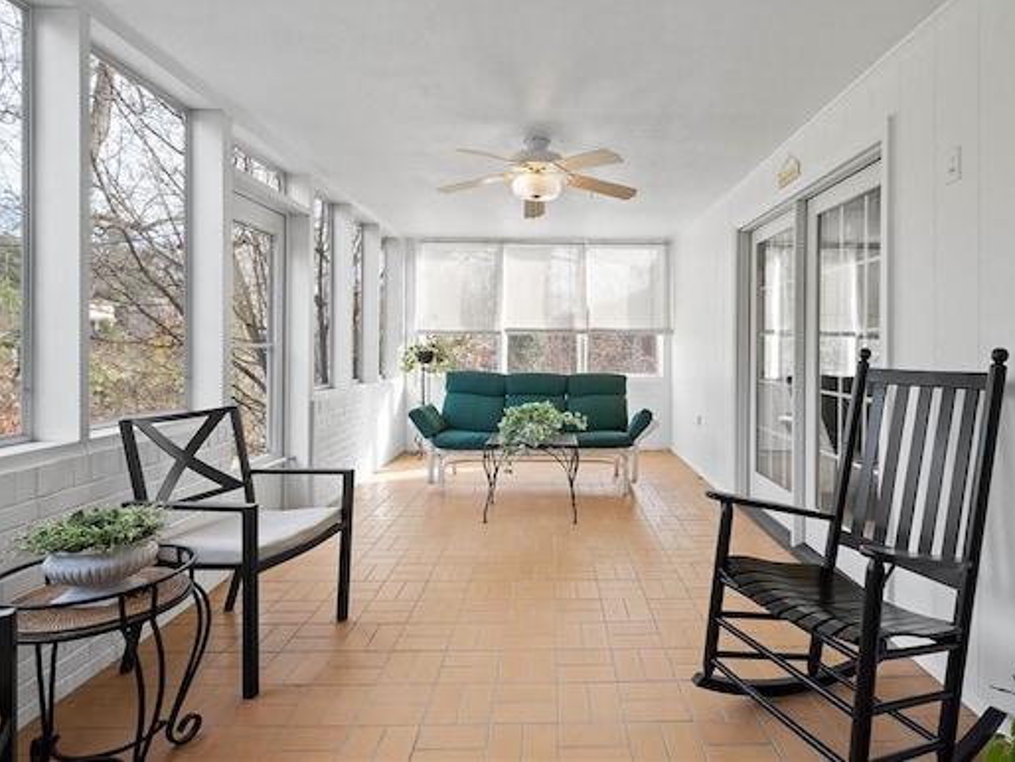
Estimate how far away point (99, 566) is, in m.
1.631
